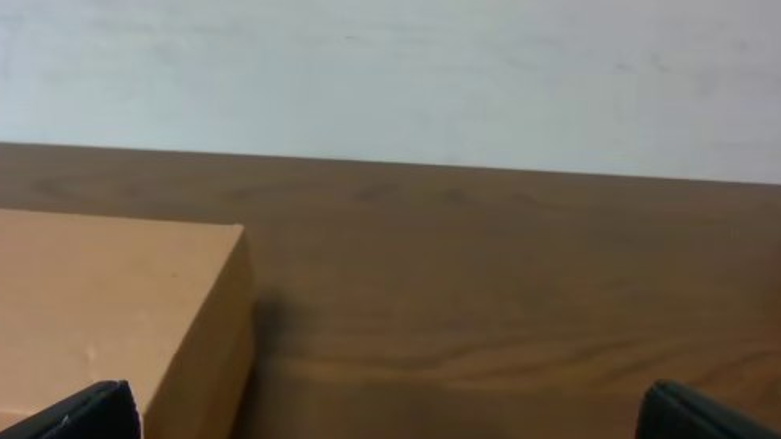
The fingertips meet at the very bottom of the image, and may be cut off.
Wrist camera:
How far off is the box at pixel (41, 303) from whoever took this picture? (Unit: centimetres)

20.9 centimetres

Which way must you shift to be aligned with the box at pixel (41, 303): left or right?

left

